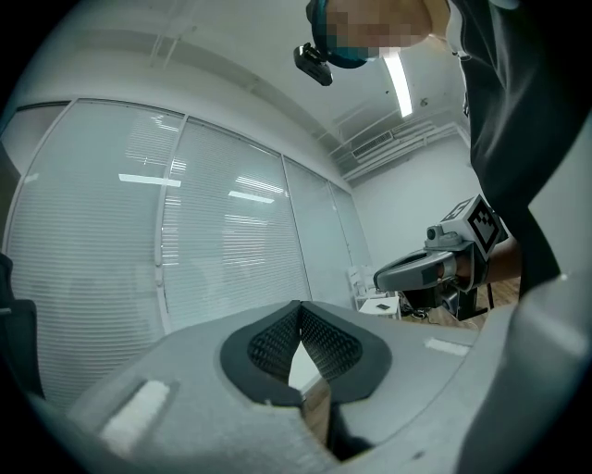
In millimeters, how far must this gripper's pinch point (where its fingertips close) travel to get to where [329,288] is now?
1545

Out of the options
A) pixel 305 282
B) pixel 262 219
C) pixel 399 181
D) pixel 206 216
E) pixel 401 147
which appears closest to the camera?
pixel 206 216

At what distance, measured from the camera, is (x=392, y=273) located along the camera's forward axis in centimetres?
15.6

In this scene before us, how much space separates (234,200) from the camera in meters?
0.992

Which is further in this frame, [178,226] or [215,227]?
[215,227]

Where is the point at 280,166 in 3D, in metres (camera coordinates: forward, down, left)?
(1.515, -0.831, 0.196)

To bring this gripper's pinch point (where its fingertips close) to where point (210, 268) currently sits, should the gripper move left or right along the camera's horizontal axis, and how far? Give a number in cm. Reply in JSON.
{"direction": "left", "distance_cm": 52.8}

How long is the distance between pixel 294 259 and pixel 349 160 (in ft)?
9.993

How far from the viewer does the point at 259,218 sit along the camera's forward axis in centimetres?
111.6

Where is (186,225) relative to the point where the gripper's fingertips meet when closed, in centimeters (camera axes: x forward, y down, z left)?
(59.1, -12.6, 66.6)

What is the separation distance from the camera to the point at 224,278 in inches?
31.21

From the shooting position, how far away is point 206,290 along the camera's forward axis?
694 millimetres

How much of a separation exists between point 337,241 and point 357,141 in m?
2.496

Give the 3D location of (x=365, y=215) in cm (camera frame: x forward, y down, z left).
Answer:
(305.5, -52.5, -158.8)

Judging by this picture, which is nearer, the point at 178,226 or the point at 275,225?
the point at 178,226

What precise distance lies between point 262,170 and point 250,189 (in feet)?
0.999

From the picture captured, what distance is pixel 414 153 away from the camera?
236.5 centimetres

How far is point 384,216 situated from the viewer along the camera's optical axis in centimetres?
280.3

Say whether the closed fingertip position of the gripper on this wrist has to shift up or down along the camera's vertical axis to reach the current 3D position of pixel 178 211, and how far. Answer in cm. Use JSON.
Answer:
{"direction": "up", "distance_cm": 20.9}

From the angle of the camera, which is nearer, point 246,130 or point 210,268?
point 210,268

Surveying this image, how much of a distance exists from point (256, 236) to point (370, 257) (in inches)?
107.93

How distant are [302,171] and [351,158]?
79.66 inches

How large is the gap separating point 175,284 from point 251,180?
975 mm

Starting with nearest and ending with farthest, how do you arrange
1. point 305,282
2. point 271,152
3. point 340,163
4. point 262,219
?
point 262,219 → point 305,282 → point 271,152 → point 340,163

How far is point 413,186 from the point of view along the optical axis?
2.436m

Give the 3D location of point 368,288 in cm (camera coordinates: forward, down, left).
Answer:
(180.8, 72.3, -100.9)

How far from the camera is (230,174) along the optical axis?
101.9 centimetres
